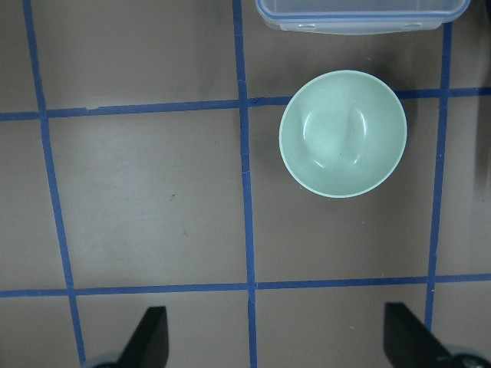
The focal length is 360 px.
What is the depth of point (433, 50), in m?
0.411
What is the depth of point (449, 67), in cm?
41.4
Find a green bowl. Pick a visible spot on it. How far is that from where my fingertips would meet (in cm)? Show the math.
Where the fingertips would meet: at (273, 313), depth ≈ 16.0 cm
Green bowl: at (343, 128), depth ≈ 42.6 cm
Ahead = object depth − fingertip depth = 42.6 − 16.0 = 26.6 cm
Right of the fingertips ≈ 10.4 cm
Down from the fingertips ≈ -12.6 cm
Straight-line distance = √(ahead² + right² + down²) = √(26.6² + 10.4² + (-12.6)²) = 31.2 cm
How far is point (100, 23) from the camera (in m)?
0.410
